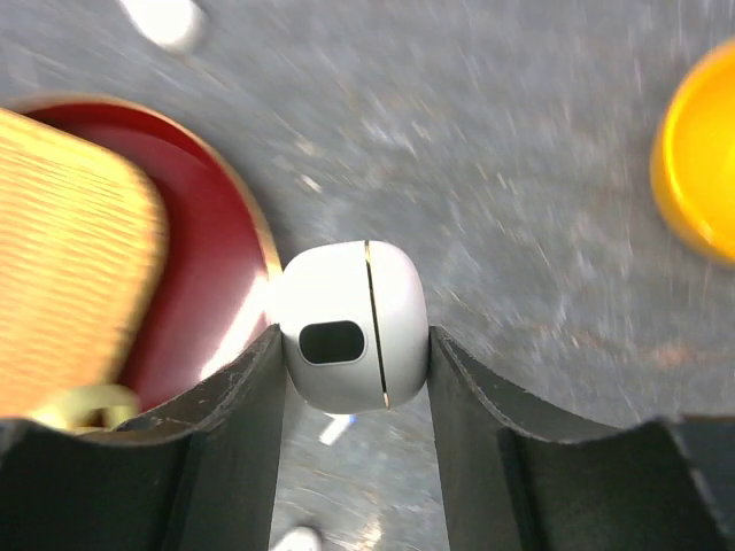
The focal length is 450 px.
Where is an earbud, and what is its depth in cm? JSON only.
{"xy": [350, 312], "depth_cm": 12.8}
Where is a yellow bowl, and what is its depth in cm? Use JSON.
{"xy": [693, 157], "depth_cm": 24.2}
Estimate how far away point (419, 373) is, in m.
0.135
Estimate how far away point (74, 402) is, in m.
0.184
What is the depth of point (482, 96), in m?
0.277
